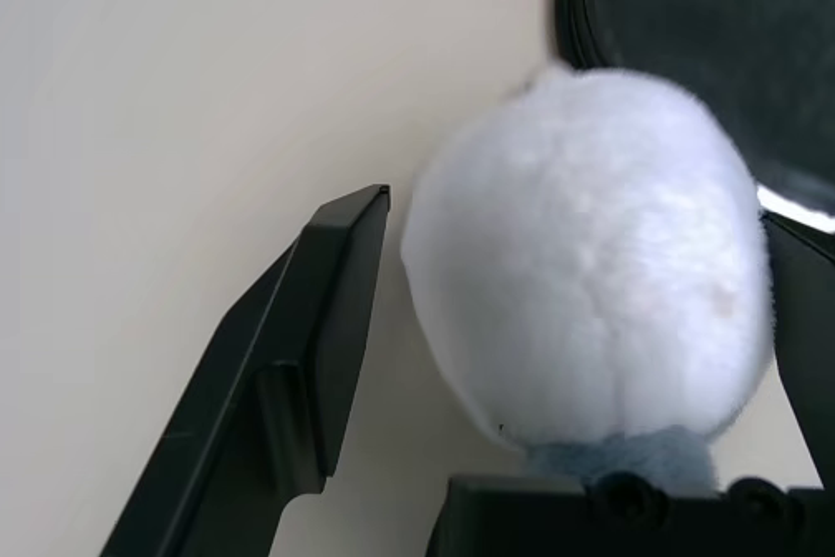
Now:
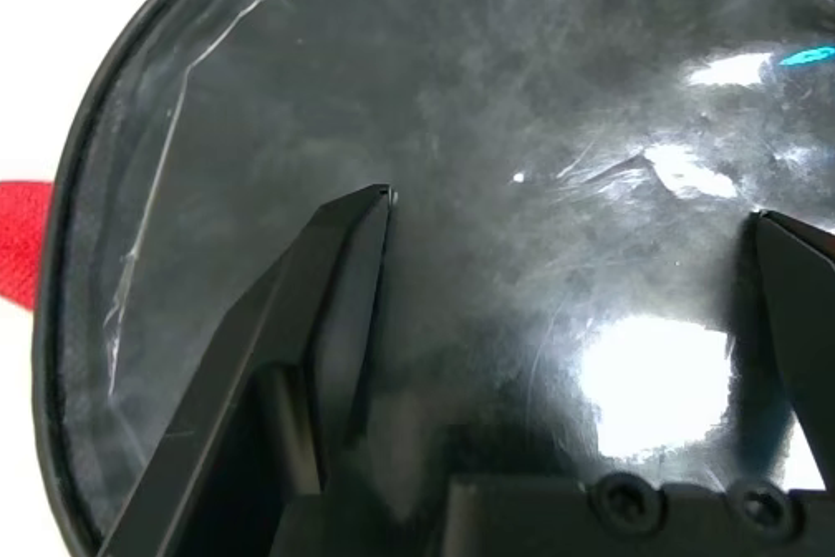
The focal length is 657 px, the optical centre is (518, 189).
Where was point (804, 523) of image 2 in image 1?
on the gripper
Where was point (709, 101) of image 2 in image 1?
out of view
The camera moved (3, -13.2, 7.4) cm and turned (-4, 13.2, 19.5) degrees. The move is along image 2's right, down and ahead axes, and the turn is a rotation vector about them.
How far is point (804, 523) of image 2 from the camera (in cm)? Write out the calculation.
In image 1: it moves with the camera, so can't triangulate
Depth: about 5.9 cm
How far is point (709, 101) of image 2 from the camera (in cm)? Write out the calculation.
In image 1: out of view, so can't triangulate
Depth: about 14.0 cm
